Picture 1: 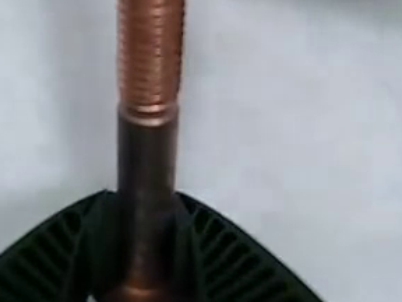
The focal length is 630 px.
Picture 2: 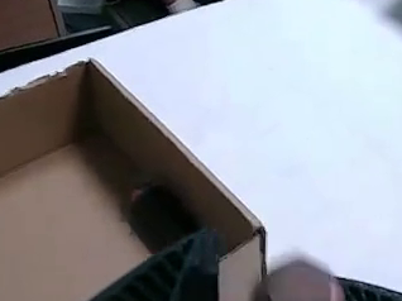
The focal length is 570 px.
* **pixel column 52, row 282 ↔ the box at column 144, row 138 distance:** 3 inches.
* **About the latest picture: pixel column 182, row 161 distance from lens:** 10 inches.
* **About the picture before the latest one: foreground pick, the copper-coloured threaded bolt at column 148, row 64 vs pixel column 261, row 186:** The copper-coloured threaded bolt at column 148, row 64.
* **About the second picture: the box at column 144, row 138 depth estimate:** 11 inches.
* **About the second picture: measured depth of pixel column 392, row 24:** 16 inches.
